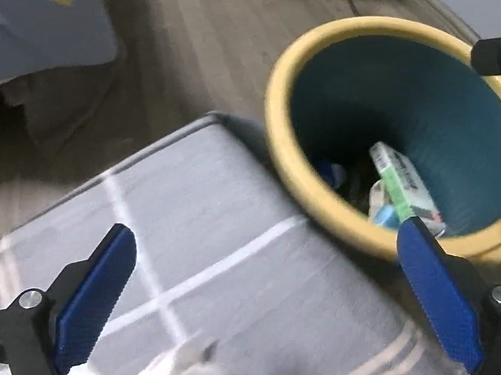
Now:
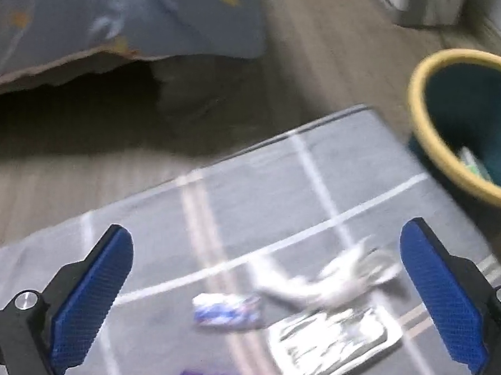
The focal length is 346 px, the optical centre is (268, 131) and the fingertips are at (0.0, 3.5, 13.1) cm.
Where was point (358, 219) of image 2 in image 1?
[191, 298]
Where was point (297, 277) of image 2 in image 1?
out of view
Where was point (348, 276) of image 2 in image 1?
out of view
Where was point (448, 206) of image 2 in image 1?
[331, 267]
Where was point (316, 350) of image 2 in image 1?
out of view
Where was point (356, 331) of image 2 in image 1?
out of view
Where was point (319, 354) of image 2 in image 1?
out of view
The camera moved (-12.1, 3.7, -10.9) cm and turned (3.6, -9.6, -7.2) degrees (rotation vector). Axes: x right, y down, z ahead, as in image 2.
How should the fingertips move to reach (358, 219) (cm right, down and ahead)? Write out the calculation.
Same point in image 1: (191, 298)
Lens distortion: too large to triangulate
Depth ≈ 32.1 cm
Right of the camera ≈ 8.8 cm
Down from the camera ≈ 8.5 cm
Offset = (right, down, depth) − fingertips = (8.8, 8.5, 32.1) − (0.0, 3.5, 13.1) = (8.8, 5.0, 19.0) cm
Would closing now pinch that exact spot? no
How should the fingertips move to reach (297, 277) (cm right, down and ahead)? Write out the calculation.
Same point in image 1: out of view, so can't triangulate
Depth ≈ 27.6 cm
Right of the camera ≈ 2.5 cm
Down from the camera ≈ 12.5 cm
Offset = (right, down, depth) − fingertips = (2.5, 12.5, 27.6) − (0.0, 3.5, 13.1) = (2.5, 9.0, 14.5) cm
Would closing now pinch that exact spot? no
